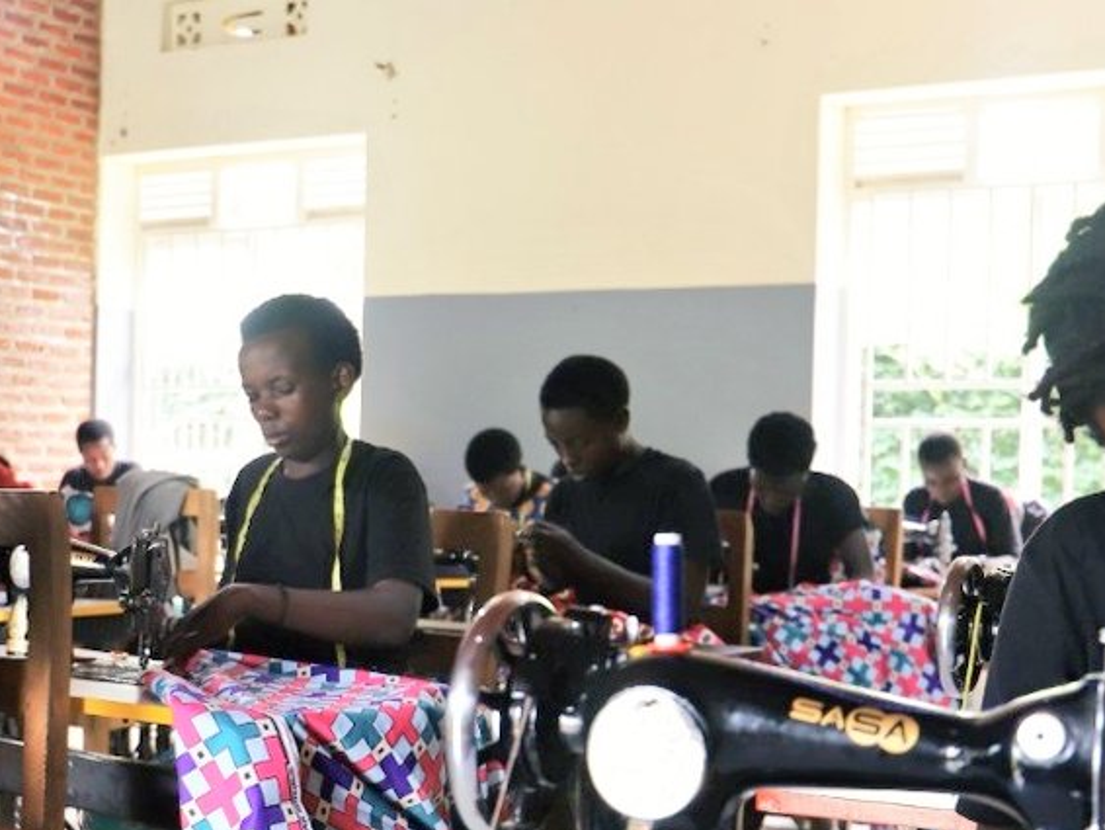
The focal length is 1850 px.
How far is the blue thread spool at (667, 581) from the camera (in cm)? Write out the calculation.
Opposite edges: (667, 532), (667, 644)
Physical span ~ 7.9 cm
Span in pixels = 644 - 532 = 112 px
Depth = focal length * physical span / span in pixels = 1850 * 7.9 / 112 = 130.5 cm
